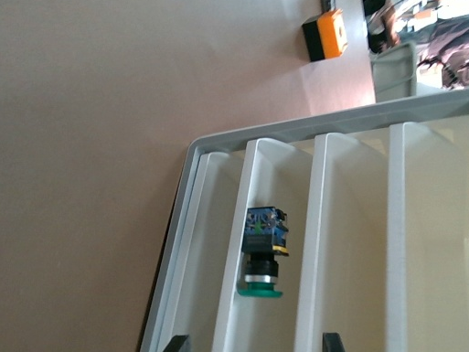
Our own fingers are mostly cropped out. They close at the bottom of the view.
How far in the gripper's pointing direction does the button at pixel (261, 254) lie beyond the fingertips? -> About 5.7 inches
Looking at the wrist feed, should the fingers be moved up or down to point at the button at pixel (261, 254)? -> Up
